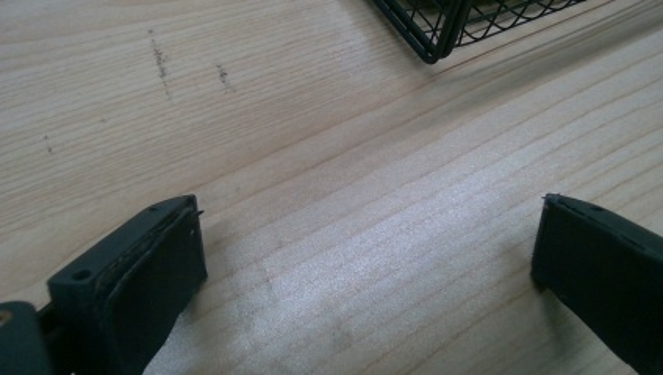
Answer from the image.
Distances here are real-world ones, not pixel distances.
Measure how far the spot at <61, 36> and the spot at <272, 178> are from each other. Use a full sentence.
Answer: The segment joining the spot at <61, 36> and the spot at <272, 178> has a length of 11.4 cm.
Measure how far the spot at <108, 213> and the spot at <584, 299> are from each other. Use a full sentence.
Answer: The segment joining the spot at <108, 213> and the spot at <584, 299> has a length of 13.0 cm.
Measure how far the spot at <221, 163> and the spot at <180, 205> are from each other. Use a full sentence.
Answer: The segment joining the spot at <221, 163> and the spot at <180, 205> has a length of 3.9 cm.
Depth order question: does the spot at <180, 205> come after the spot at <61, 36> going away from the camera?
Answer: no
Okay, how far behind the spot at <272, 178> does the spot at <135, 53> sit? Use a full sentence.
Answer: The additional distance from the camera to the spot at <135, 53>, beyond the spot at <272, 178>, is 2.5 cm.
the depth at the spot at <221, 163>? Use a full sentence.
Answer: Judging by eye, the spot at <221, 163> is 11.4 cm from the camera.
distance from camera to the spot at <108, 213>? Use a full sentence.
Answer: Seen from the camera, the spot at <108, 213> lies at a depth of 10.6 cm.
